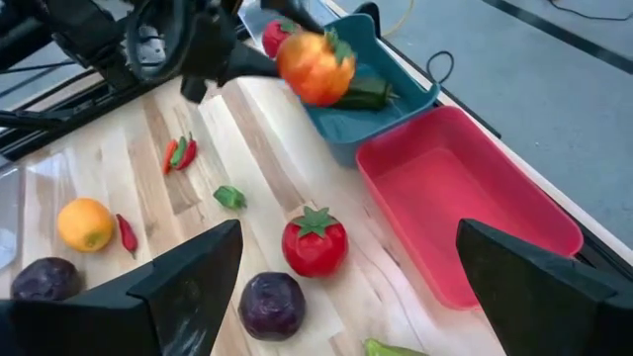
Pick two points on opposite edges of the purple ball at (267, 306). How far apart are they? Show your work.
True size ≈ 6.3 cm
Opposite edges: (239, 306), (306, 306)
Apparent size = 306 - 239 = 67 px
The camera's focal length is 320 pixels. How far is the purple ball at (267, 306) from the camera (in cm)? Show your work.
Distance from the camera = focal length × true size / apparent size = 320 × 6.3 / 67 = 30.1 cm
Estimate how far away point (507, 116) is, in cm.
136.1
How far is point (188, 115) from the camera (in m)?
0.533
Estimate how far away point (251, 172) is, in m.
0.444
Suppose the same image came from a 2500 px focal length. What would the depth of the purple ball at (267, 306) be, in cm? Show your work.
Distance from the camera = focal length × true size / apparent size = 2500 × 6.3 / 67 = 235.1 cm
